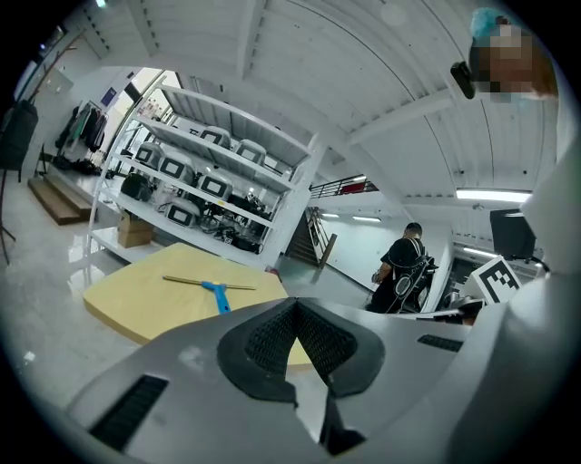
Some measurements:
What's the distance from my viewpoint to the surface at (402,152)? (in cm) 167 centimetres
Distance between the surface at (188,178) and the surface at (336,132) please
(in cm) 216 centimetres
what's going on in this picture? a wide fisheye view shows a gripper in front of a pale yellow tabletop with a t-shaped tool on it, with white shelves and people in a bright white room behind.
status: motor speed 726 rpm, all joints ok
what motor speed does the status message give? the motor speed is 726 rpm.
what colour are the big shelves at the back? the shelves are white.
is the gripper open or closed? the gripper is open, with a gap between its jaws.
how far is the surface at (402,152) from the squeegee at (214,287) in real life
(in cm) 280 centimetres
